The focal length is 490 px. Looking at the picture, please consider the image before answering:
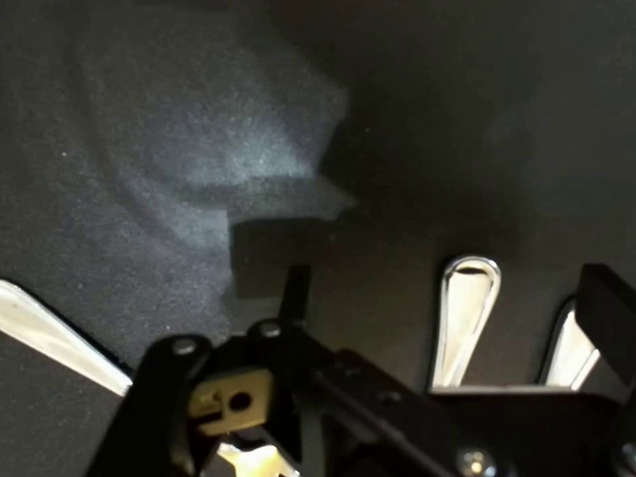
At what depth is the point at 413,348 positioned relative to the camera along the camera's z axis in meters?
0.191

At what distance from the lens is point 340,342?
0.190 meters

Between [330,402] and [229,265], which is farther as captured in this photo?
[229,265]

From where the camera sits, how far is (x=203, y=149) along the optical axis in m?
0.170

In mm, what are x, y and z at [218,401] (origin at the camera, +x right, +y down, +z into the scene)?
(-23, 38, 114)

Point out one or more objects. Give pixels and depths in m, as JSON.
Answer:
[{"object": "silver knife", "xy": [466, 318], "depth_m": 0.187}]

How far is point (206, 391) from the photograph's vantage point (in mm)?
109

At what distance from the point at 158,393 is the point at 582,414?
8.0cm

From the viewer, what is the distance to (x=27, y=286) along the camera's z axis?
182 mm

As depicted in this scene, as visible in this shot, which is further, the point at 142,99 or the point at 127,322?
the point at 127,322

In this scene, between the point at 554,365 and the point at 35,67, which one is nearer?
the point at 35,67

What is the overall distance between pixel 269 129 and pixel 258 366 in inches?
3.48

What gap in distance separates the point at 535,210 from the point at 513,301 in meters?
0.037

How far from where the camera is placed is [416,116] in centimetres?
16.8

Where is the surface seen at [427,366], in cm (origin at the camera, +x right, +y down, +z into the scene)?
(4.4, 5.2, 19.3)

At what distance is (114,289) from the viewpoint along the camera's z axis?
0.600ft

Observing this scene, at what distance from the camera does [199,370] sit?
4.04 inches
